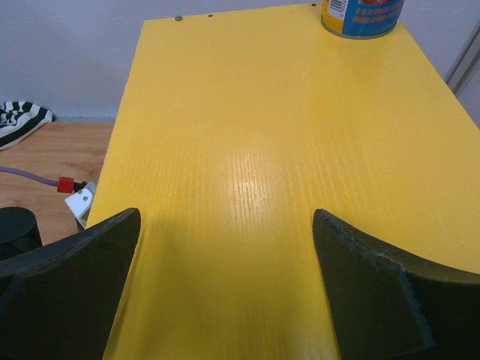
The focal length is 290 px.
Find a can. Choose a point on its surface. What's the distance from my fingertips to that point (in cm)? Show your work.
Where the fingertips would meet: pixel (225, 216), depth ≈ 14.9 cm
Can: pixel (352, 19), depth ≈ 23.2 cm
Ahead = object depth − fingertip depth = 23.2 − 14.9 = 8.3 cm
Right of the fingertips ≈ 9.9 cm
Down from the fingertips ≈ -14.7 cm
Straight-line distance = √(ahead² + right² + down²) = √(8.3² + 9.9² + (-14.7)²) = 19.6 cm
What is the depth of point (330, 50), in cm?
23.8
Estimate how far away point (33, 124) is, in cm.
73.1
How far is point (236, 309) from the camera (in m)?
0.13
